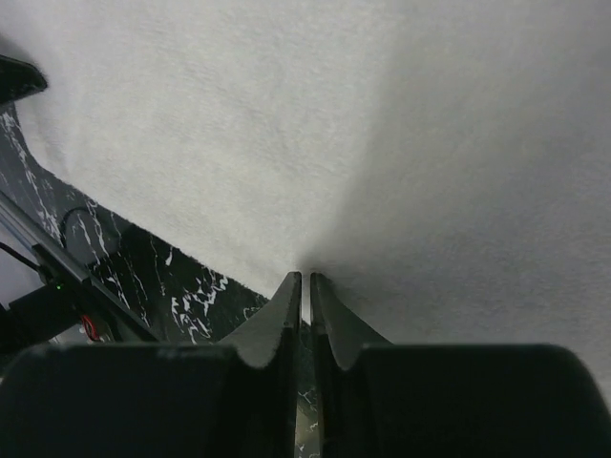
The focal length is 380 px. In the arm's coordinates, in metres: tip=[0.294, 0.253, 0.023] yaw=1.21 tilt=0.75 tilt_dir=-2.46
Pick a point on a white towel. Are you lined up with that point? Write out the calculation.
White towel: pixel (410, 150)
Where the gripper would land if lowered straight down: (309, 278)
Offset right in the picture: about 0.034 m
Offset up in the picture: about 0.059 m
Picture right, in the arm's axes = (cos(yaw), sin(yaw)) = (cos(1.21), sin(1.21)) = (0.353, 0.936)
Picture up, in the arm's axes = (-sin(yaw), cos(yaw)) = (-0.936, 0.353)
Move = offset right * picture right + offset up * picture up = 0.034 * (0.353, 0.936) + 0.059 * (-0.936, 0.353) = (-0.043, 0.053) m
Goal = tip + move = (0.294, 0.253) + (-0.043, 0.053) = (0.251, 0.306) m
Distance to move = sqrt((-0.043)^2 + 0.053^2) = 0.068 m
Lined up (within 0.02 m)? 0.068 >= 0.02, so no
